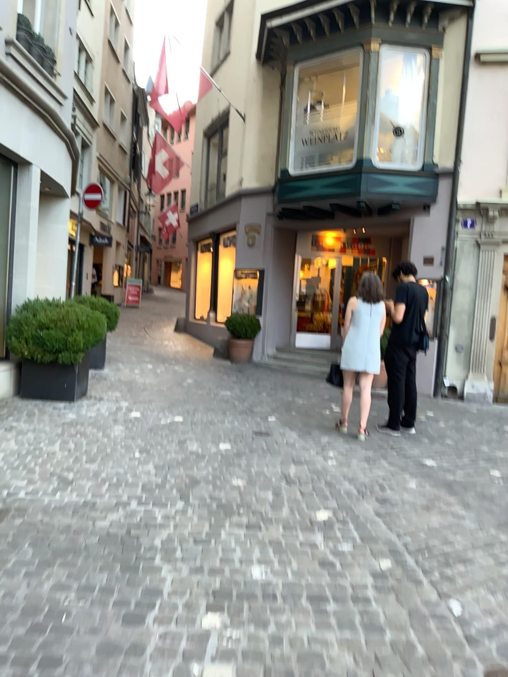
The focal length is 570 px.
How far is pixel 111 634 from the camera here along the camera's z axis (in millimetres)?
2154

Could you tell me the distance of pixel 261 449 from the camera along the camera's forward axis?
486cm

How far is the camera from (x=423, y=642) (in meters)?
2.25

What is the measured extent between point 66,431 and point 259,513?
2131mm

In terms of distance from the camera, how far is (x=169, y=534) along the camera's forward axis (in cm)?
307

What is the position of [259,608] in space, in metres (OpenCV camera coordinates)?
(0.03, 1.18, 2.41)

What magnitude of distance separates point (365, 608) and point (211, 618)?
2.23 feet

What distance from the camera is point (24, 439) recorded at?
4.52 metres

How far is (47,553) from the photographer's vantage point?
9.03 ft

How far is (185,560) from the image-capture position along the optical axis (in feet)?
9.13

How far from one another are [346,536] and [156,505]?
3.79 ft

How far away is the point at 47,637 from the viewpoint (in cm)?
211

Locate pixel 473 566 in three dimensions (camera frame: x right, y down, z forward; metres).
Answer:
(1.15, 1.22, 2.96)

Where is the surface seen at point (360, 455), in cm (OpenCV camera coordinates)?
(93, 108, 495)

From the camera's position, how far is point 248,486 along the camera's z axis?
394cm
